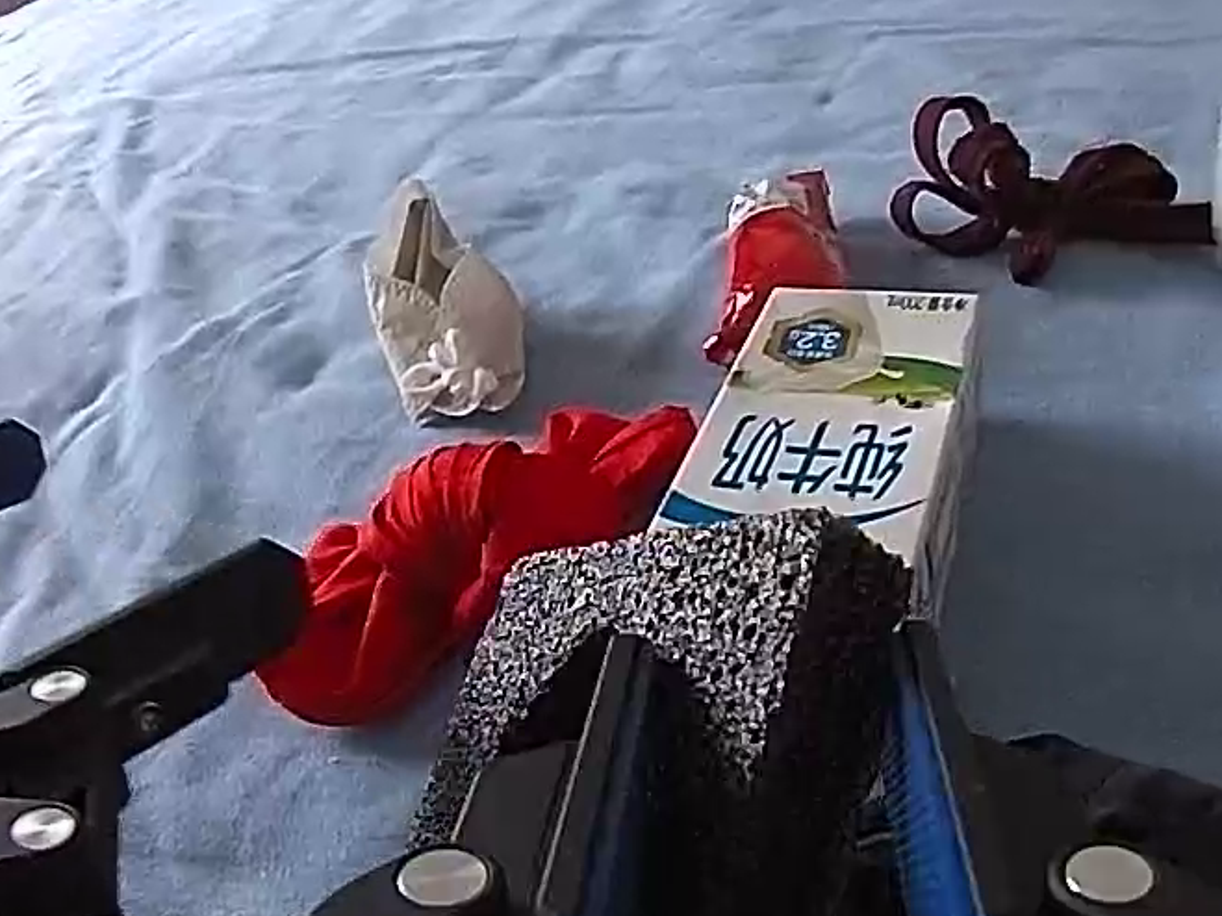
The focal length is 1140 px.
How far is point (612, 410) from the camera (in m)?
0.317
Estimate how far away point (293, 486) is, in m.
0.312
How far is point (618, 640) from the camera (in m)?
0.117
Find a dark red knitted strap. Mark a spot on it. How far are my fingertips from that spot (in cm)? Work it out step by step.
Where the fingertips would meet: pixel (766, 696), depth: about 12.9 cm
Dark red knitted strap: pixel (1117, 193), depth: about 35.8 cm
Forward = object depth - fingertip depth = 35.8 - 12.9 = 22.9 cm
Right of the fingertips: about 11.7 cm
Down from the fingertips: about -9.8 cm
Distance = sqrt(forward^2 + right^2 + down^2) = sqrt(22.9^2 + 11.7^2 + (-9.8)^2) = 27.5 cm
